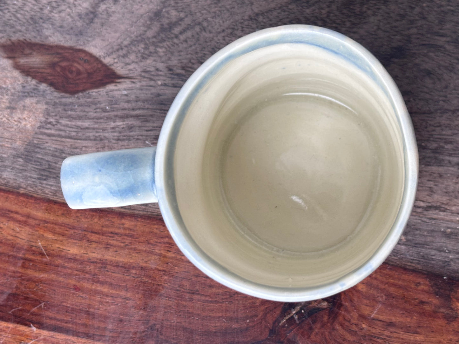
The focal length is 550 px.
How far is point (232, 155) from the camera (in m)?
0.223
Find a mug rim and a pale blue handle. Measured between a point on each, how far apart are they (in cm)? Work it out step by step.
Mug rim: at (168, 160), depth ~ 17.8 cm
Pale blue handle: at (109, 179), depth ~ 17.9 cm
Offset in the image plane ~ 2.0 cm
Depth offset = 17.9 - 17.8 = 0.1 cm
Straight-line distance = sqrt(offset in the image plane**2 + depth offset**2) = sqrt(2.0**2 + 0.1**2) = 2.0 cm
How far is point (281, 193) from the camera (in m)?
0.218
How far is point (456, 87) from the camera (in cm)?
20.8
